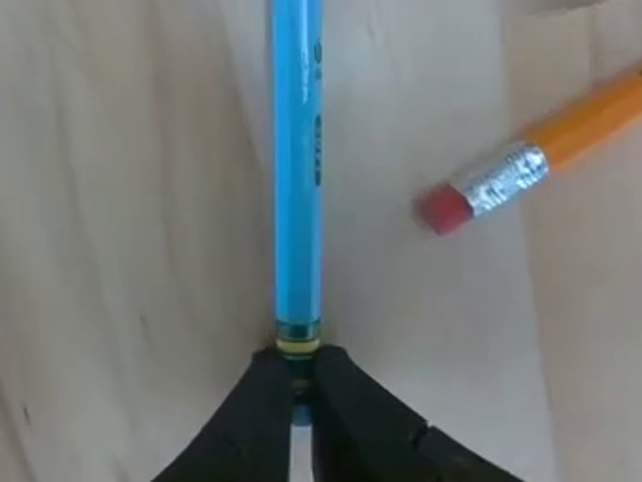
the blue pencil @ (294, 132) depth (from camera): 8 cm
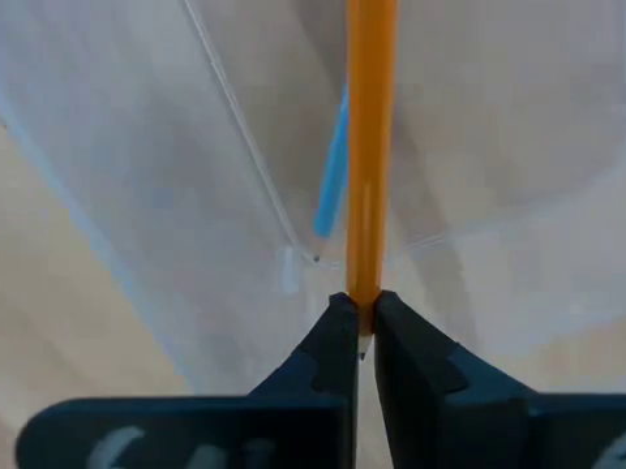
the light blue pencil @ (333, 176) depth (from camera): 14 cm
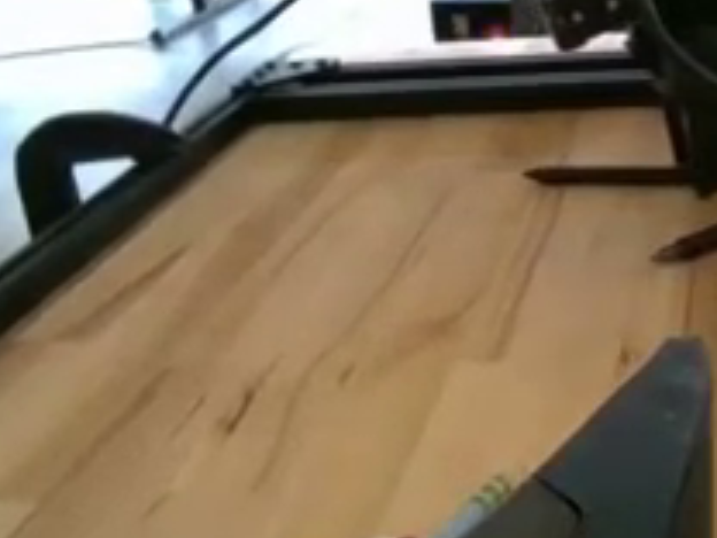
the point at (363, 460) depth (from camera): 43 cm
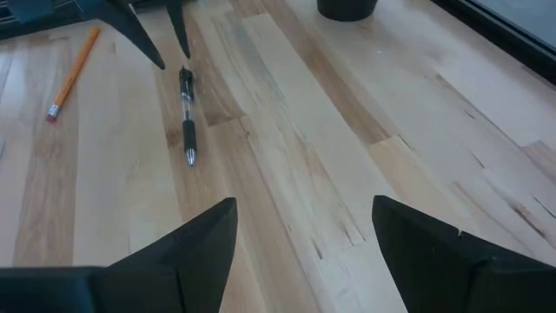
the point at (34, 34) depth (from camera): 41 cm
